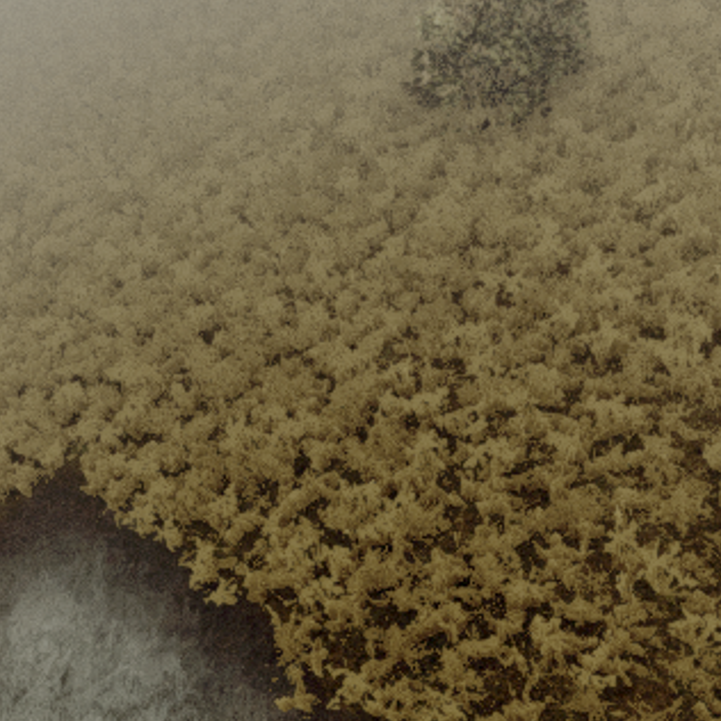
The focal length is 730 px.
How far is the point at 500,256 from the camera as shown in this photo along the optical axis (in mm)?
12750

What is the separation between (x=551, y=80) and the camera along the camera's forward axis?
1510 centimetres

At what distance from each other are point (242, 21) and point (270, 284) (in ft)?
43.0

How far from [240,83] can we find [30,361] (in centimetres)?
1005

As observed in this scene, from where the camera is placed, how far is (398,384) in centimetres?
1080

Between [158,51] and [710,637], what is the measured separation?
22.1 m

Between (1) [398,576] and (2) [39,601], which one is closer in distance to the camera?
(1) [398,576]

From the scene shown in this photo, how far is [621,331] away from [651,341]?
0.44 m

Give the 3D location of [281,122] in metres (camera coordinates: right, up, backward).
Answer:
(-2.04, 5.68, -17.90)

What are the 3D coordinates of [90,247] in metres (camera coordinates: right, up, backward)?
(-6.20, 2.55, -15.97)

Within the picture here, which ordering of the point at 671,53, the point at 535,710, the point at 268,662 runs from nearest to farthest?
the point at 535,710, the point at 268,662, the point at 671,53

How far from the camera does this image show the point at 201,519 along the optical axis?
397 inches

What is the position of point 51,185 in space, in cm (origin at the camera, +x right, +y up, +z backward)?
(-831, 464, -1871)

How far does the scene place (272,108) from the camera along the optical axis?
17967 mm

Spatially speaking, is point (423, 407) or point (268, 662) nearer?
point (268, 662)

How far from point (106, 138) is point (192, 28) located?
19.3 feet

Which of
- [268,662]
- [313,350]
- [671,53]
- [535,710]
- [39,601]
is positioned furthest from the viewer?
[671,53]

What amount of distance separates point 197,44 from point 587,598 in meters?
19.3

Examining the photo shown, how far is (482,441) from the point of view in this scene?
1020cm

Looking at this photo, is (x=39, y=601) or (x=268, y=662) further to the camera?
(x=39, y=601)

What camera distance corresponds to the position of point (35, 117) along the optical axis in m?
22.6

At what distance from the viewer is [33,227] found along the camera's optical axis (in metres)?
16.9

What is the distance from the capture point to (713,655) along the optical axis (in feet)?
24.8
